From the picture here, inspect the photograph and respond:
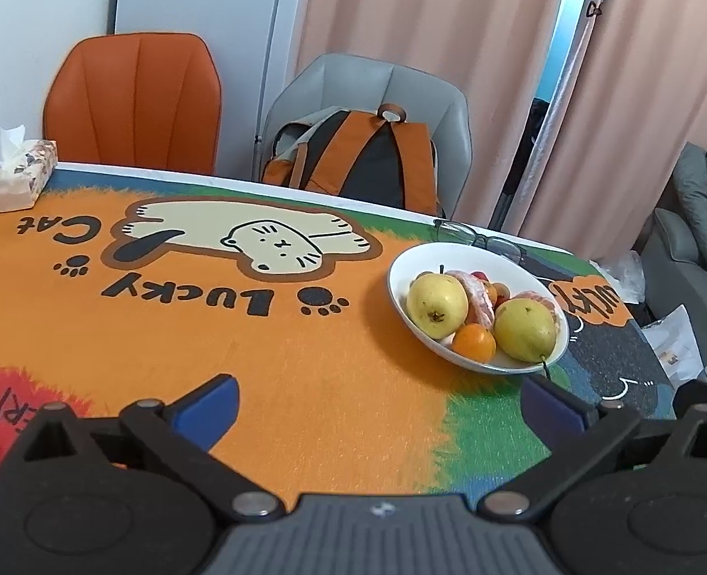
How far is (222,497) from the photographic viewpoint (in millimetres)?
63

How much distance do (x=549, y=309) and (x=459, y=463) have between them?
0.209m

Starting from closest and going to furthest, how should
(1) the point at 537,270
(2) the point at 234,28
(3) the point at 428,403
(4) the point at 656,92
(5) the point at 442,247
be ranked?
(3) the point at 428,403, (5) the point at 442,247, (1) the point at 537,270, (2) the point at 234,28, (4) the point at 656,92

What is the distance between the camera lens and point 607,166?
5.384 ft

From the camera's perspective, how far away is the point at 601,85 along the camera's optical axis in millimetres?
1410

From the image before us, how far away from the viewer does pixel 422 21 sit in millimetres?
1353

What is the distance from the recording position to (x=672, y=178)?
5.687 feet

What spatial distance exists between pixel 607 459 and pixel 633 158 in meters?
2.075

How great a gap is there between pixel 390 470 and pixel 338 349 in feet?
0.425

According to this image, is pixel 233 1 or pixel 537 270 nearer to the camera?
pixel 537 270

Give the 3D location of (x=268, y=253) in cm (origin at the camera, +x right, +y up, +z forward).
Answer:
(-10.1, 4.0, 50.0)

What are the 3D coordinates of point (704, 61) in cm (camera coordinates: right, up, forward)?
(161.7, 104.8, 127.4)

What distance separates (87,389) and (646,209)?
7.631 feet

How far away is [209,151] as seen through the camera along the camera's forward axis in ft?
3.391

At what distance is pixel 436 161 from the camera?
34.97 inches

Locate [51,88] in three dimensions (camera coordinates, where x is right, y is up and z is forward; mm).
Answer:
(-763, 481, 784)

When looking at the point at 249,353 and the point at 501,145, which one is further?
the point at 501,145

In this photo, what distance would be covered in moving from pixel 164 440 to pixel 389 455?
10.66 inches

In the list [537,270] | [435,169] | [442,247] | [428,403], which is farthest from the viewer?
[435,169]

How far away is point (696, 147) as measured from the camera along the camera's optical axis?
5.320 feet

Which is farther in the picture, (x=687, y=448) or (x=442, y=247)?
(x=442, y=247)

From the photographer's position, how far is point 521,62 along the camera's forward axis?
1.421 meters

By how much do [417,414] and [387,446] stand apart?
44 mm
